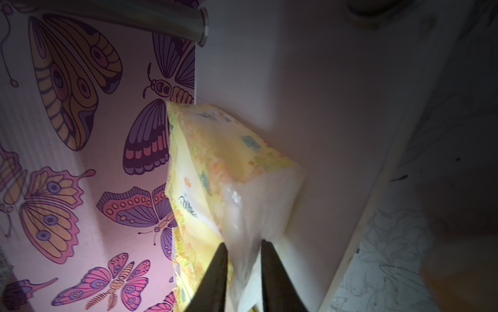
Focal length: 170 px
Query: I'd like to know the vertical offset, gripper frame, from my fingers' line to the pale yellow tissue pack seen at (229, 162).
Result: up 0.047 metres
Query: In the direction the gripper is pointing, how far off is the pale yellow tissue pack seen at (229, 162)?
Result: 0.011 metres
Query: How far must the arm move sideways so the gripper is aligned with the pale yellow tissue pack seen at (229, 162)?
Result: left 0.008 metres
